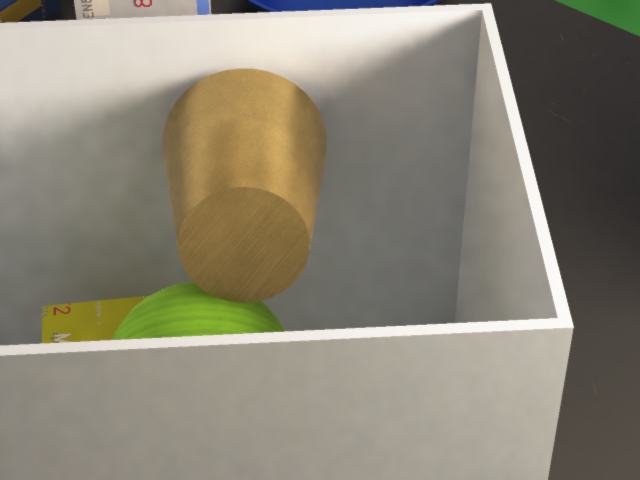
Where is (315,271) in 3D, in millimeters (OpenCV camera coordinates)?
(-2, 16, 774)

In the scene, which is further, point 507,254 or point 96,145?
point 96,145

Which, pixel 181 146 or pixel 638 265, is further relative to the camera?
pixel 638 265

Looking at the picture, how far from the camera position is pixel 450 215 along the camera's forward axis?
0.753 metres

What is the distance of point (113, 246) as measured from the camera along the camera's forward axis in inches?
29.63

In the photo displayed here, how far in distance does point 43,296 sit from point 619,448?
310 mm

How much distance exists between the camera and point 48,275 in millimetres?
764

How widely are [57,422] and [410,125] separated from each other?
0.818 ft

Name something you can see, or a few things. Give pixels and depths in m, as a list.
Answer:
- cup (244,181): 0.599 m

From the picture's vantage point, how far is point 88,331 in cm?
71.6

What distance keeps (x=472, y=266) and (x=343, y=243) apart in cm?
7.1

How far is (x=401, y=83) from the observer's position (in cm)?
69.2

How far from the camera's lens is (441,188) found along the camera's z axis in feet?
2.426

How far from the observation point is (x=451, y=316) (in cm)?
80.5

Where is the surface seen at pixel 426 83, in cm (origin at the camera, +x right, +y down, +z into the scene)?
(5.0, -7.3, 69.3)

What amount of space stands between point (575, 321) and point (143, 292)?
0.794 ft

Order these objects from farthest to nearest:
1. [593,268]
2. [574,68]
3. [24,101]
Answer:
[574,68] → [593,268] → [24,101]

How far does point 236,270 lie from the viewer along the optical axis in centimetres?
61.4
